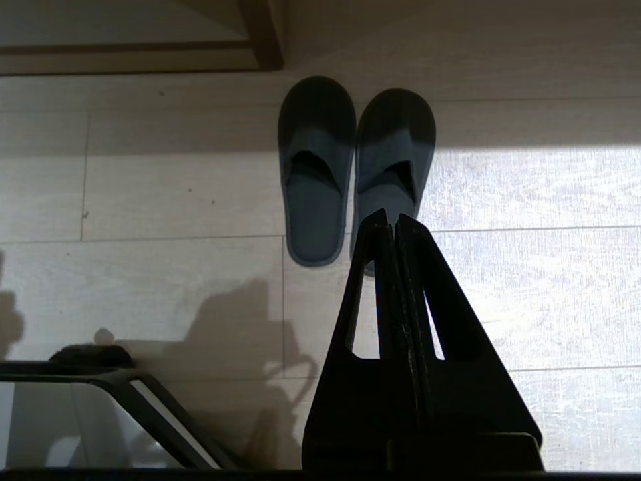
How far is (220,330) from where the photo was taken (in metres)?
0.61

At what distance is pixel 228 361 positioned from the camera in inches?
23.60

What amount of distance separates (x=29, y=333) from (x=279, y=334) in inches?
13.54

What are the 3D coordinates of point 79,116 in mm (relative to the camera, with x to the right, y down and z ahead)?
(-350, -181, 659)

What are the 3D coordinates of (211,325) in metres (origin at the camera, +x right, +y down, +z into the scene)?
(-0.147, 0.117, 0.607)

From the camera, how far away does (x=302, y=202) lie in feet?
1.98

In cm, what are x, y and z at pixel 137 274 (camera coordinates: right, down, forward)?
(-25.3, 4.8, 62.4)

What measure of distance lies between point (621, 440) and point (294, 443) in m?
0.44

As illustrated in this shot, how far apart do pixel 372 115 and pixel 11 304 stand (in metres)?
0.57

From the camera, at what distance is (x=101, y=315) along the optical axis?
62.1 cm

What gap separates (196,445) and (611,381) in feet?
1.75

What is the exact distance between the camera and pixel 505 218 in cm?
59.0

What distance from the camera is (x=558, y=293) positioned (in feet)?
1.88

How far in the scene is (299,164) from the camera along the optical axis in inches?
23.76

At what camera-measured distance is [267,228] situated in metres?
0.62

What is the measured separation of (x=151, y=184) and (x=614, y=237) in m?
0.67

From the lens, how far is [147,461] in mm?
355

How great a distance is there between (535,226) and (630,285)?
157mm
